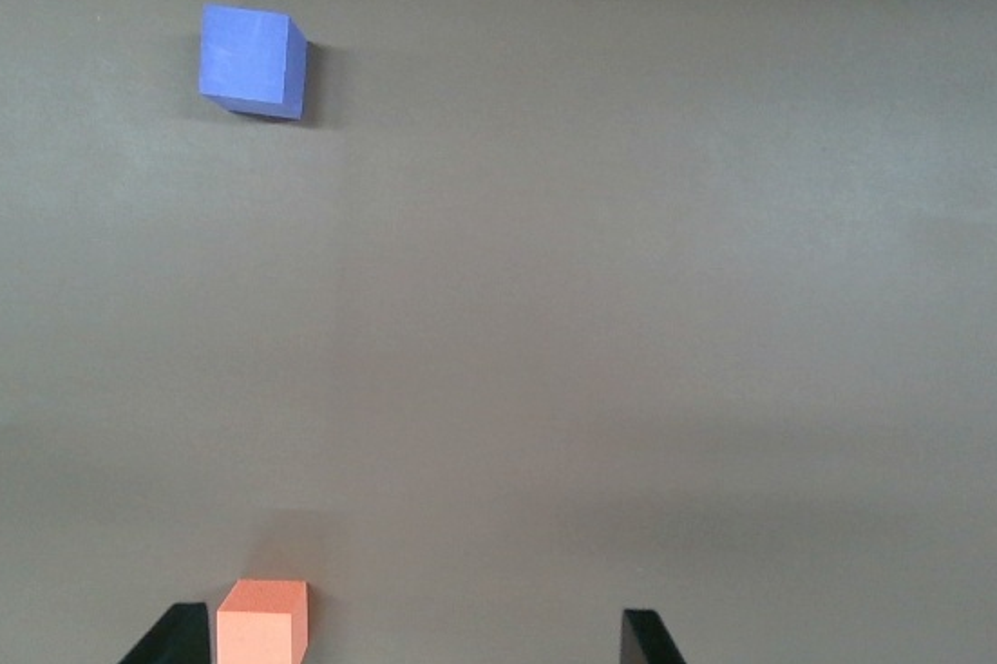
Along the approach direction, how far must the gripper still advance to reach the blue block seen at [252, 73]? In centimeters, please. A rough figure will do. 35
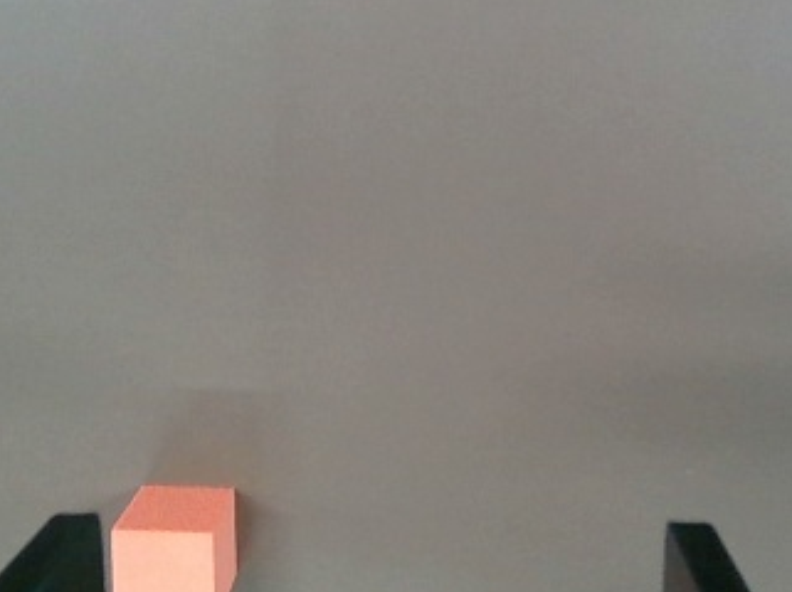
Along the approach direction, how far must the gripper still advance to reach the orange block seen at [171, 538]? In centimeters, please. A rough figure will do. 37
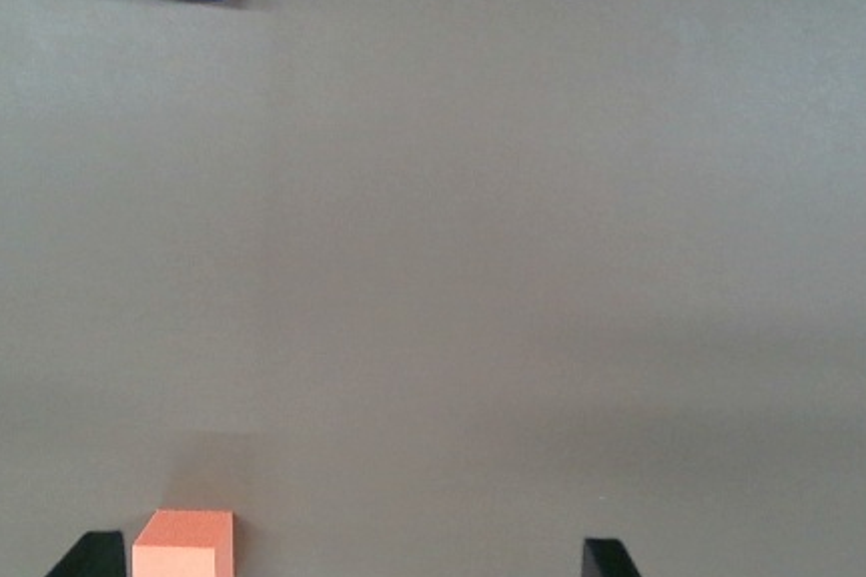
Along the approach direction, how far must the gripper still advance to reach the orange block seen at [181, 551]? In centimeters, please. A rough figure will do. 37
